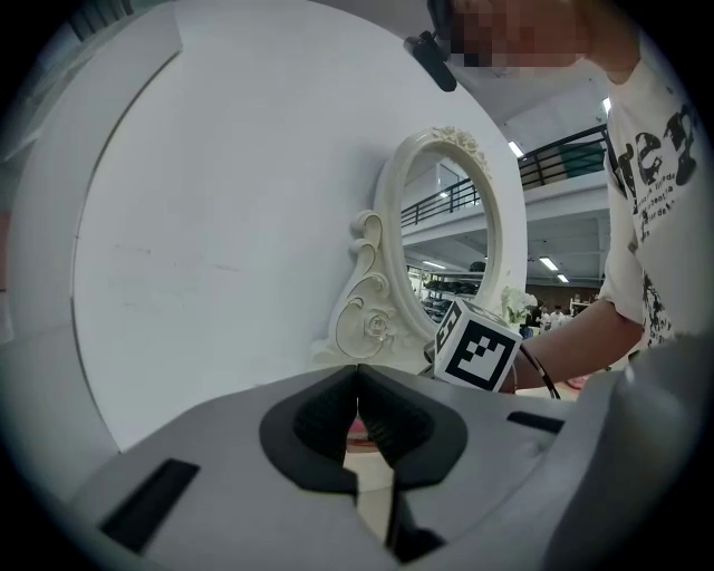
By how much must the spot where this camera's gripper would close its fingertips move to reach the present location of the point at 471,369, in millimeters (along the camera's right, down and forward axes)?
(94, 24, 15)

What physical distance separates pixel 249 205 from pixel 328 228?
0.596 feet

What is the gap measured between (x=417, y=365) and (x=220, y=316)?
1.622 feet

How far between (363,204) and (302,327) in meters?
0.321

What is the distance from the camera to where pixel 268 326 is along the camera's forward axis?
33.8cm

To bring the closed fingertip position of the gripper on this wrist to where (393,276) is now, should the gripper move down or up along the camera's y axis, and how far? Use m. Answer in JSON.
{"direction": "up", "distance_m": 0.071}

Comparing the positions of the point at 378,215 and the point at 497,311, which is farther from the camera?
the point at 497,311

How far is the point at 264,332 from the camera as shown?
33.6 centimetres

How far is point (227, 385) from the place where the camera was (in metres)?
0.309

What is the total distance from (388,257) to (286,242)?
0.727 feet

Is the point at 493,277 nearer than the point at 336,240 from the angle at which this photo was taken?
No

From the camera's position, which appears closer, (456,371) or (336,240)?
(456,371)

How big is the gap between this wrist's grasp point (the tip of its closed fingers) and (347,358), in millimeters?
255

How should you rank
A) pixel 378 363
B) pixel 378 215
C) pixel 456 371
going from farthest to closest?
pixel 378 363
pixel 378 215
pixel 456 371

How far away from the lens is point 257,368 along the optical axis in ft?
1.091

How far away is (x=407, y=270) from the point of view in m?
0.367

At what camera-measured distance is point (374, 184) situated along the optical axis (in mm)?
391

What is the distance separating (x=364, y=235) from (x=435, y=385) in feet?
1.045

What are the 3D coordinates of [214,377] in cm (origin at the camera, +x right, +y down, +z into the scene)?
(-33.8, 22.2, 29.8)

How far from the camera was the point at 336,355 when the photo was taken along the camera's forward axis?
333 millimetres

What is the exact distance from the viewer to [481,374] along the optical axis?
12.1 cm

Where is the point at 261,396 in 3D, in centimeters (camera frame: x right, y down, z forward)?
(-4.3, 5.1, 6.2)

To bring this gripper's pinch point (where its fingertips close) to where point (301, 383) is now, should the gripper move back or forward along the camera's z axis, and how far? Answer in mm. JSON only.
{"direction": "back", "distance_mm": 31}

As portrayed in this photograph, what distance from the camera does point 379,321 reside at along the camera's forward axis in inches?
13.61

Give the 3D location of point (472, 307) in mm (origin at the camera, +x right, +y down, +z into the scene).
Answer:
(123, 25, 160)

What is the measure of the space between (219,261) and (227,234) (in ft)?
0.195

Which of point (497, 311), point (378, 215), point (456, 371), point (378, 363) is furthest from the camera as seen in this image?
point (497, 311)
